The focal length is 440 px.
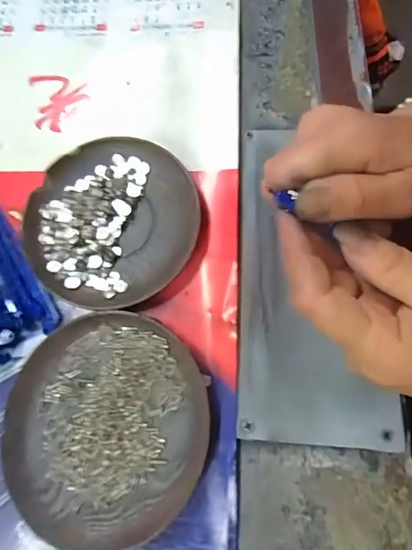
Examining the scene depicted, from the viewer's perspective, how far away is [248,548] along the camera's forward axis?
280 mm

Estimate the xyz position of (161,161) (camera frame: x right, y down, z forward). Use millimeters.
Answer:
(-32, -82, 298)

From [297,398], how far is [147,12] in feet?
1.019

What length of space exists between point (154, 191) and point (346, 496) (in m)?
0.213

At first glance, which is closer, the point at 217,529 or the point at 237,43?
the point at 217,529

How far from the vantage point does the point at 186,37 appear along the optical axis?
323mm

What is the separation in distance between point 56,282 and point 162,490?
0.437ft

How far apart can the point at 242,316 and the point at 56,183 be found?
157 mm

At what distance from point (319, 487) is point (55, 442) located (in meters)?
0.152

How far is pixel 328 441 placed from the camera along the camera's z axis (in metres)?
0.276

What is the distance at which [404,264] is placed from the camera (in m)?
0.191

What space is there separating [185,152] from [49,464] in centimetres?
20.7

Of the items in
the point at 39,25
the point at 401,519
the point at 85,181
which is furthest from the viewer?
the point at 39,25

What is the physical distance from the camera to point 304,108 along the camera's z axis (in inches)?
12.17

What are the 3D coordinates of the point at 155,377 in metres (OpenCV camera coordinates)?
(-0.030, 0.055, 0.285)

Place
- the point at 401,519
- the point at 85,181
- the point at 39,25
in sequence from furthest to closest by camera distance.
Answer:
the point at 39,25
the point at 85,181
the point at 401,519

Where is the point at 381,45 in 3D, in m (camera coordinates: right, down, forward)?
(0.349, -0.456, 0.770)

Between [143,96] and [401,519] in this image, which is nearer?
[401,519]

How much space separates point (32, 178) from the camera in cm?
31.9

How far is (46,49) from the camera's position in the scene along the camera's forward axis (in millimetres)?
330

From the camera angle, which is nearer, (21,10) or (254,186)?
(254,186)

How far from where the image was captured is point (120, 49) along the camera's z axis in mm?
328

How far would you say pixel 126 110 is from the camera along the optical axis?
319 mm
